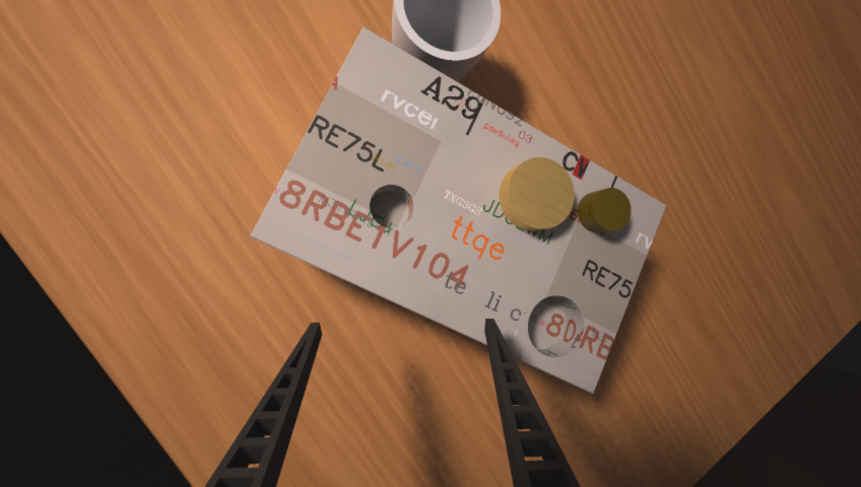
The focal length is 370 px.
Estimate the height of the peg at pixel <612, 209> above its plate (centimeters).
roughly 1.1 centimeters
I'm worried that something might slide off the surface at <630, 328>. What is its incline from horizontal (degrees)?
roughly 0 deg
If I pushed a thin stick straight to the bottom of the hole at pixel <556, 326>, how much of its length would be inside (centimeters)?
roughly 1.4 centimeters
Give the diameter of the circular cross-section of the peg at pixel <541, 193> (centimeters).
roughly 3.0 centimeters
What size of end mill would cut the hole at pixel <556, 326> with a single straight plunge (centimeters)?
roughly 2.7 centimeters
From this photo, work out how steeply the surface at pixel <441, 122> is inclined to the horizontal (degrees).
roughly 0 deg
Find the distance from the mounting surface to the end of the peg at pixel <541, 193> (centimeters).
roughly 1.0 centimeters
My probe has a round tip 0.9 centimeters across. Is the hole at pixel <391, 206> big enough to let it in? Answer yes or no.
yes
